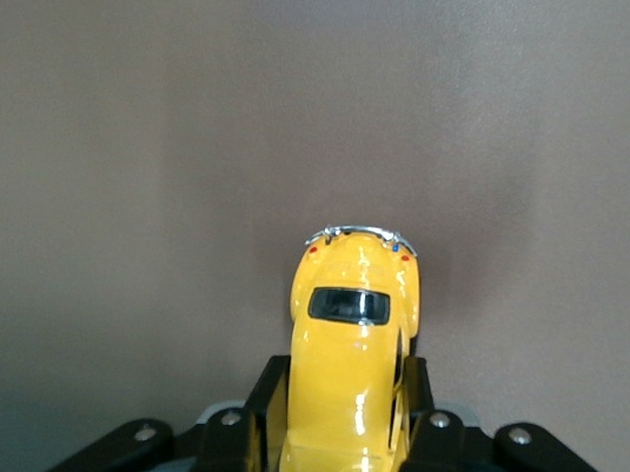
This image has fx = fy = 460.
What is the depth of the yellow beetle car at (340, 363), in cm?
14.6
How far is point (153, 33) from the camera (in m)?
0.16
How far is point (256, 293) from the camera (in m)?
0.16
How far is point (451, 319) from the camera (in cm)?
15.6
